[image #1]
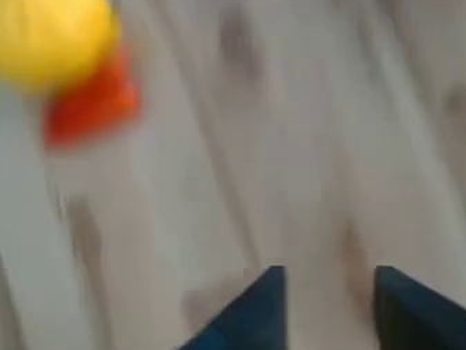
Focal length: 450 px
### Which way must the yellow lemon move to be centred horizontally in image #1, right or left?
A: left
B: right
B: right

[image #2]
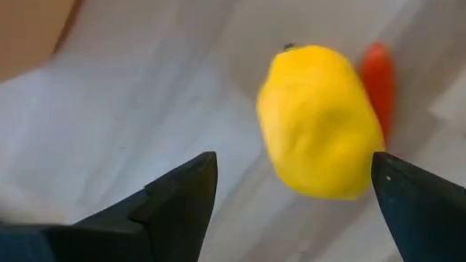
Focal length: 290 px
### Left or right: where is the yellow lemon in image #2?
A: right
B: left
A: right

